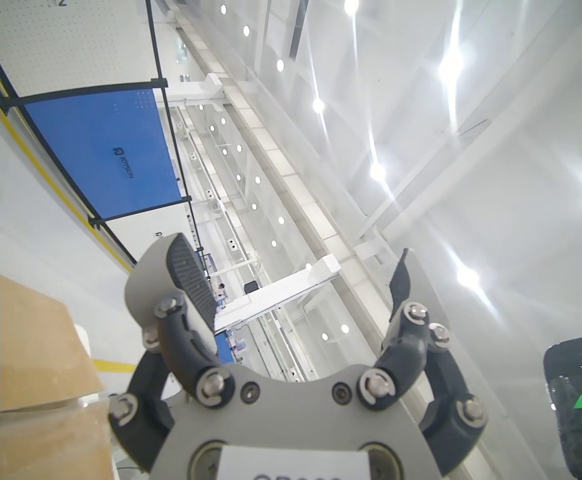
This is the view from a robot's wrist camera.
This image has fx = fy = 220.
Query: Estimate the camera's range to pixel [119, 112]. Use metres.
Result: Somewhere near 1.702 m.
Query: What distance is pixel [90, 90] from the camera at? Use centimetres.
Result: About 149.2 cm from the camera.
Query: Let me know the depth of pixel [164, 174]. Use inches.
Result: 92.2 in.
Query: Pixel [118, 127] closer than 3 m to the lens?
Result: yes
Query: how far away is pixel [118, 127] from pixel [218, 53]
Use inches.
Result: roughly 238.7 in
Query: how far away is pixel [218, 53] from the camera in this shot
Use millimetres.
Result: The depth is 5935 mm.
